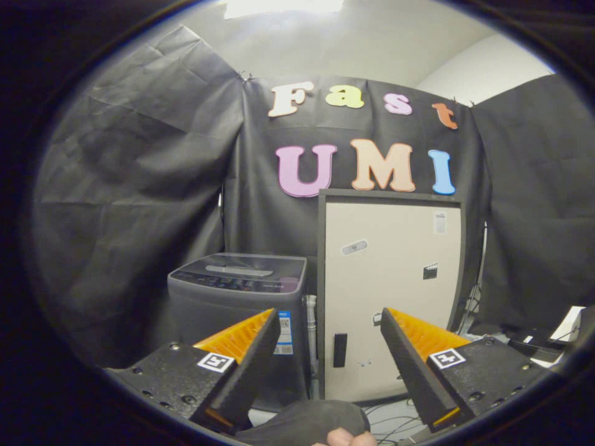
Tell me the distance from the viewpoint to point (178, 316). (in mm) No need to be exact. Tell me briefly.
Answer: Approximately 426 mm.
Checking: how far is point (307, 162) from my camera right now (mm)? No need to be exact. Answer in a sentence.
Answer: I'd estimate 965 mm.
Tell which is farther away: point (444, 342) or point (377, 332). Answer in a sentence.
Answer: Point (377, 332), it's more distant.
